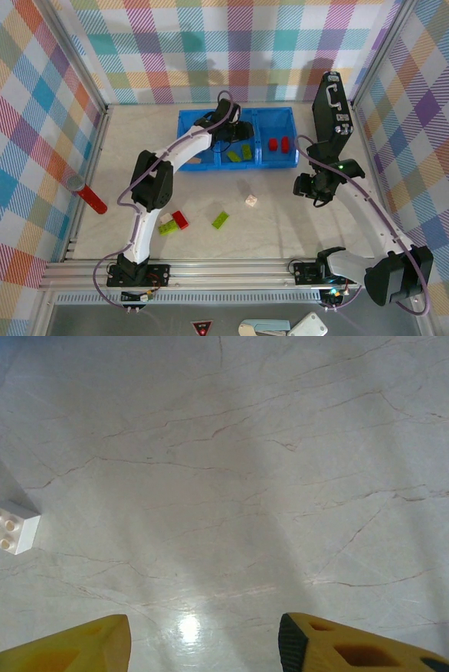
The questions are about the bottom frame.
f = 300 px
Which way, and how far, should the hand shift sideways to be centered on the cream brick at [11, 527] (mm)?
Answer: Should be 144 mm to the left.
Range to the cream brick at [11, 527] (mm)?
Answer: The depth is 224 mm.
